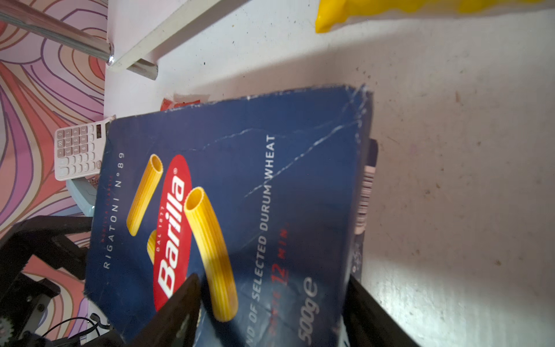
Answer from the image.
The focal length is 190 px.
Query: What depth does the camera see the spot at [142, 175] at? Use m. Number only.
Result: 0.136
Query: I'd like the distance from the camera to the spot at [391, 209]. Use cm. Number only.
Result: 13.3
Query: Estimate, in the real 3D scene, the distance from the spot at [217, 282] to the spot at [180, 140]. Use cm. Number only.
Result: 7.6
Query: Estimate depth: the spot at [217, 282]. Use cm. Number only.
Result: 9.0
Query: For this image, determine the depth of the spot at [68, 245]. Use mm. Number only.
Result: 173
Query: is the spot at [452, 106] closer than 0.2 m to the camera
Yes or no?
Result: Yes
